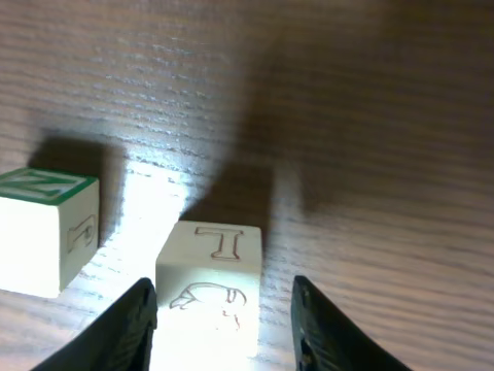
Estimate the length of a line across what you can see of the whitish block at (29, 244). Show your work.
True size ≈ 4.2 cm
Opposite edges: (29, 168), (29, 294)
Size in pixels = 294 - 168 = 126 px
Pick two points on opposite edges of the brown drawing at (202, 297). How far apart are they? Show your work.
True size ≈ 1.7 cm
Opposite edges: (182, 291), (239, 310)
Size in pixels = √((239 - 182)² + (310 - 291)²) = 60 px
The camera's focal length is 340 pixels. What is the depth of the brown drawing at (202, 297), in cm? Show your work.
Depth = focal length × true size / size in pixels = 340 × 1.7 / 60 = 9.6 cm
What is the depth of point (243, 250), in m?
0.102
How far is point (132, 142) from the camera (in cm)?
11.5
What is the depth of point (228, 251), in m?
0.100
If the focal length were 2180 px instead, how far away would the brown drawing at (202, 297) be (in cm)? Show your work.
Depth = focal length × true size / size in pixels = 2180 × 1.7 / 60 = 61.8 cm
